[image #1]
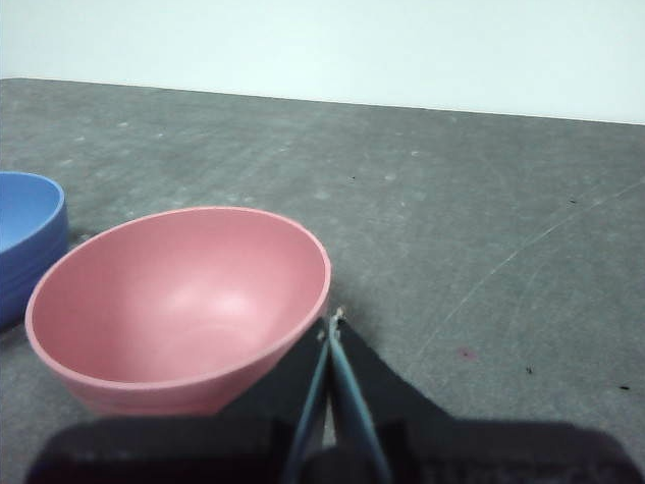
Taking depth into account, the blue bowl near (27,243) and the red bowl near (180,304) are 0.098 m apart.
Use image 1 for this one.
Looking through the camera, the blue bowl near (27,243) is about 0.285 m away.
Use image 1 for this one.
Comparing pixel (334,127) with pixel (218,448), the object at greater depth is pixel (334,127).
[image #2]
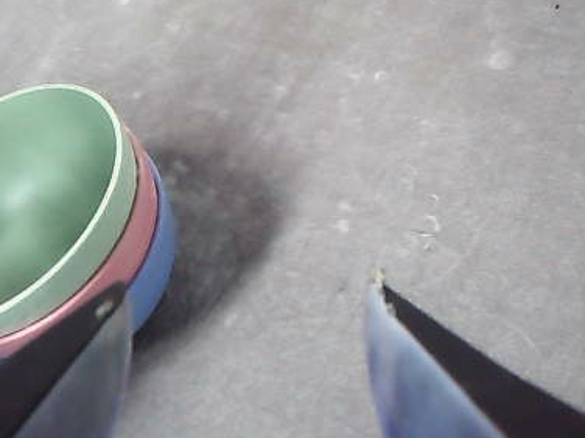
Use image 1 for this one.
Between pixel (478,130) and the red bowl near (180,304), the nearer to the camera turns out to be the red bowl near (180,304).
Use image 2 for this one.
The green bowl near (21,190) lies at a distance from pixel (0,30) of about 0.258 m.
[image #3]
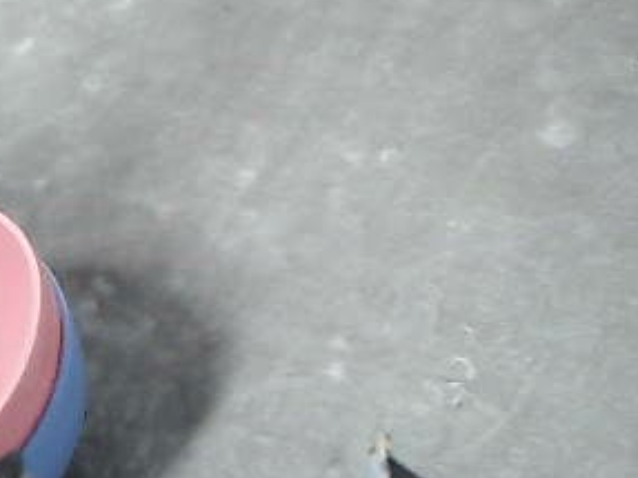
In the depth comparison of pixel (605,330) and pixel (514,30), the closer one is pixel (605,330).
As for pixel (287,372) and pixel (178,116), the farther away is pixel (178,116).
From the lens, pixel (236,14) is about 0.584 m away.
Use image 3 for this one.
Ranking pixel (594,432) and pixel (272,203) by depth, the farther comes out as pixel (272,203).
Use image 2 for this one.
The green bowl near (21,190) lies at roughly 0.433 m from the camera.
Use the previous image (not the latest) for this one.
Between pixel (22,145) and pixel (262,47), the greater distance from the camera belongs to pixel (262,47).
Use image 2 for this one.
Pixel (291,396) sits 0.382 m from the camera.
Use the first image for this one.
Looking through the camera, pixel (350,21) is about 0.732 m away.
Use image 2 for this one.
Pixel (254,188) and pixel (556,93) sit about 0.196 m from each other.
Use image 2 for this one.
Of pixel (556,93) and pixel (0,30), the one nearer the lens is pixel (556,93).
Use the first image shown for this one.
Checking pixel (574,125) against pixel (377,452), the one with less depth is pixel (377,452).
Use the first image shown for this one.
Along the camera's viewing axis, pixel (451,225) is 0.432 m out.
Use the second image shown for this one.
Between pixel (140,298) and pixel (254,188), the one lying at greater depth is pixel (254,188).
